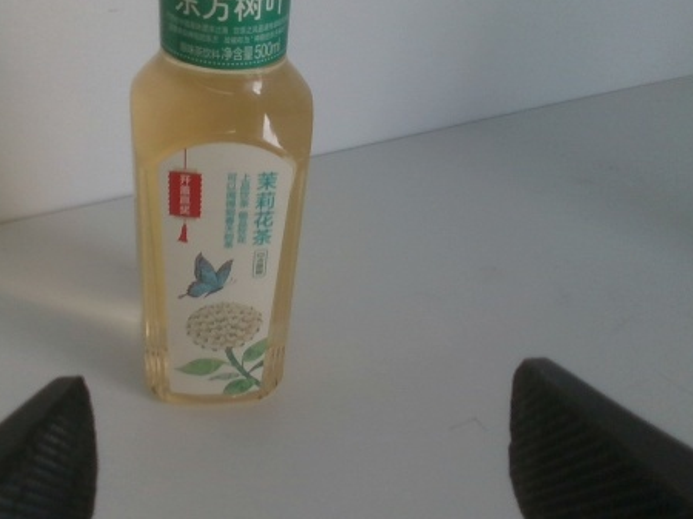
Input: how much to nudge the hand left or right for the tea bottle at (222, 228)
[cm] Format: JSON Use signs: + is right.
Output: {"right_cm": -2.5}
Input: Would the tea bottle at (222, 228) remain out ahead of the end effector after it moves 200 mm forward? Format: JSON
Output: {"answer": false}
